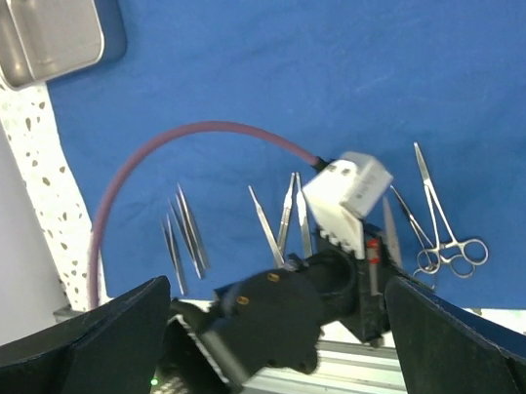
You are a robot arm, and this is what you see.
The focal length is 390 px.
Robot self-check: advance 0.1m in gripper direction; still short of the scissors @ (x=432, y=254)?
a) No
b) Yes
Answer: b
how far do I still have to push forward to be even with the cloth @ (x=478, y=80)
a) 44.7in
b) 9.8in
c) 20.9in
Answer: b
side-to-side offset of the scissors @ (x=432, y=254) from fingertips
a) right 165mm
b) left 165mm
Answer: a
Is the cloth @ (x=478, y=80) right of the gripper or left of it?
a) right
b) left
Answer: a
